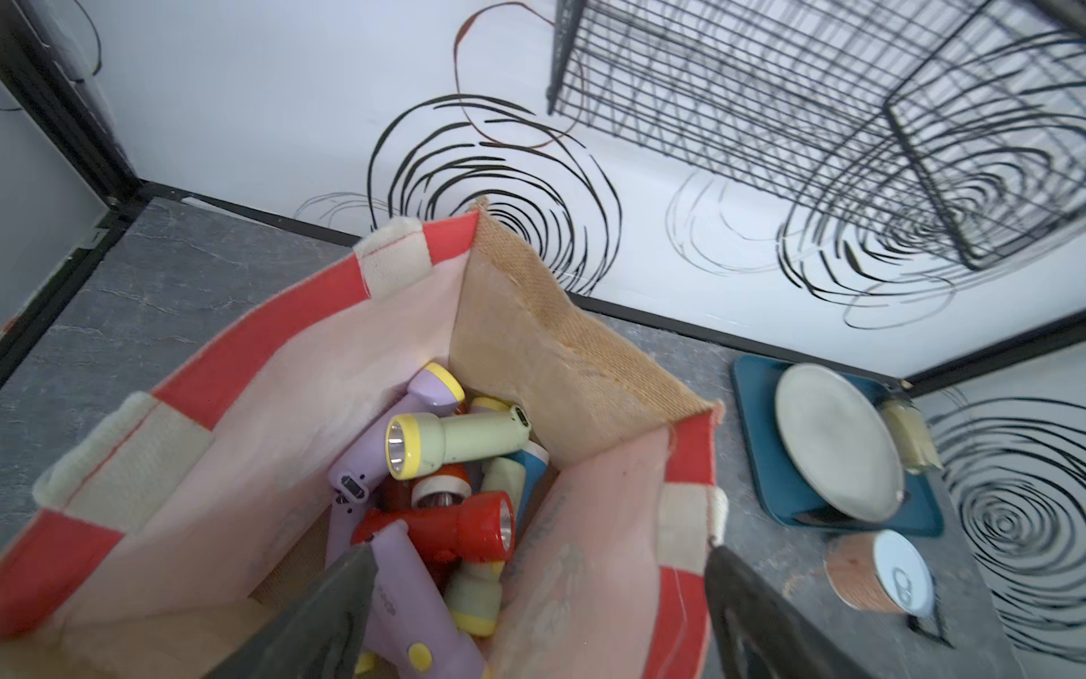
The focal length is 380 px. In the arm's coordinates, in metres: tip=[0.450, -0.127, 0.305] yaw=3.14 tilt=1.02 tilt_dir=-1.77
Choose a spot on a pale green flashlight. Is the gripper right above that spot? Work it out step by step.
Pale green flashlight: pixel (427, 442)
Where the gripper would land: (447, 570)
Error right in the picture ~ -0.029 m
Error up in the picture ~ 0.077 m
Picture right, in the arm's axes = (cos(yaw), sin(yaw)) = (cos(3.14), sin(3.14)) = (-1.000, 0.002)
Picture up, in the arm's axes = (-sin(yaw), cos(yaw)) = (-0.002, -1.000)
Move = error right * picture right + error up * picture up = -0.029 * (-1.000, 0.002) + 0.077 * (-0.002, -1.000) = (0.029, -0.077) m
New position = tip + move = (0.450, -0.127) + (0.029, -0.077) = (0.479, -0.204) m
Distance to move = sqrt(0.029**2 + (-0.077)**2) = 0.082 m
Lined up (within 0.02 m)? 0.082 >= 0.02, so no
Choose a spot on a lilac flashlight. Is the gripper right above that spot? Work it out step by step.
Lilac flashlight: pixel (435, 392)
Where the gripper would land: (447, 570)
Error right in the picture ~ -0.027 m
Error up in the picture ~ 0.126 m
Picture right, in the arm's axes = (cos(yaw), sin(yaw)) = (cos(3.14), sin(3.14)) = (-1.000, 0.002)
Picture up, in the arm's axes = (-sin(yaw), cos(yaw)) = (-0.002, -1.000)
Move = error right * picture right + error up * picture up = -0.027 * (-1.000, 0.002) + 0.126 * (-0.002, -1.000) = (0.027, -0.126) m
New position = tip + move = (0.450, -0.127) + (0.027, -0.126) = (0.477, -0.253) m
Distance to move = sqrt(0.027**2 + (-0.126)**2) = 0.129 m
Lined up (within 0.02 m)? 0.129 >= 0.02, so no
